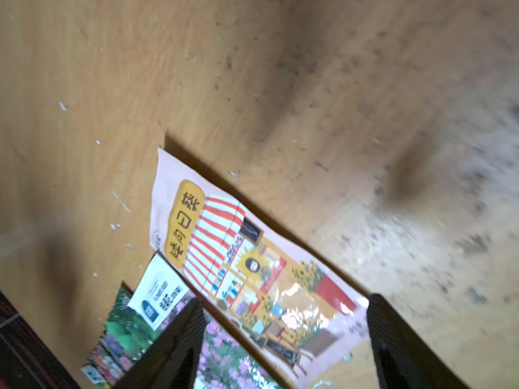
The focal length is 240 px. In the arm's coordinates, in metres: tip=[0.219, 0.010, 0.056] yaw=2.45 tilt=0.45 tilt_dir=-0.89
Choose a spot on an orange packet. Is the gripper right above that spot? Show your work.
Orange packet: at (255, 267)
Spot straight below the gripper: (320, 233)
Gap right in the image ~ -0.044 m
Gap up in the image ~ -0.039 m
Image right, in the arm's axes = (cos(yaw), sin(yaw)) = (cos(2.45), sin(2.45)) = (-0.770, 0.638)
Image up, in the arm's axes = (-sin(yaw), cos(yaw)) = (-0.638, -0.770)
Move = gap right * image right + gap up * image up = -0.044 * (-0.770, 0.638) + (-0.039) * (-0.638, -0.770) = (0.059, 0.002) m
New position = tip + move = (0.219, 0.010) + (0.059, 0.002) = (0.278, 0.012) m
Distance to move = sqrt(0.059**2 + 0.002**2) = 0.059 m
Lined up (within 0.02 m)? 0.059 >= 0.02, so no
